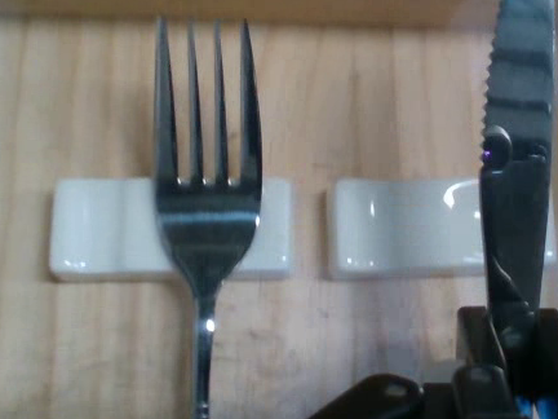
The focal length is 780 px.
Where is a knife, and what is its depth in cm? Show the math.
Position in the image: (518, 118)
Edge pixels: (485, 122), (552, 126)
Span in pixels = √((552 − 485)² + (126 − 122)²) = 67 px
Physical span ≈ 1.5 cm
Depth = focal length × physical span / span in pixels = 780 × 1.5 / 67 = 17.5 cm
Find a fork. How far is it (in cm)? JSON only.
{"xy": [206, 219], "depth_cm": 24.6}
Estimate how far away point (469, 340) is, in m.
0.169
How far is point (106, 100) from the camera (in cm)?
27.4
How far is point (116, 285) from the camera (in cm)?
26.0
